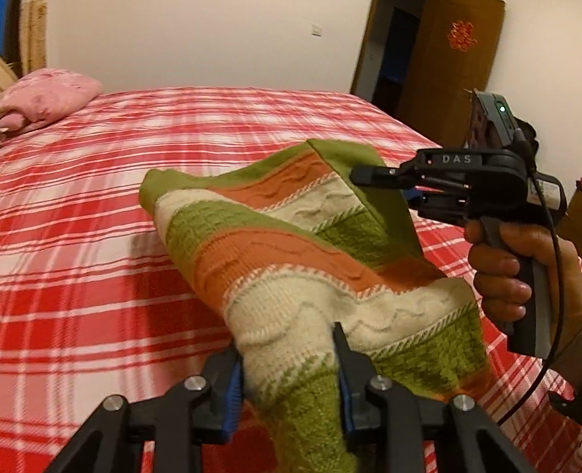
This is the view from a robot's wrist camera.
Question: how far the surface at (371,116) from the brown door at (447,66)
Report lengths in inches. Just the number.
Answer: 74.6

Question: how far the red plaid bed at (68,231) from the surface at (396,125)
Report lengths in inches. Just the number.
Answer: 44.0

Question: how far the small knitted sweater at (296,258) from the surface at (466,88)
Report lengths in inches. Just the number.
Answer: 108.1

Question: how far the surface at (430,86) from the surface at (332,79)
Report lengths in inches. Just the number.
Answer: 41.4

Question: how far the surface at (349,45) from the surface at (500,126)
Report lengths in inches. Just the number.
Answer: 97.3

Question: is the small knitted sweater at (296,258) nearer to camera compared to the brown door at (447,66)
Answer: yes

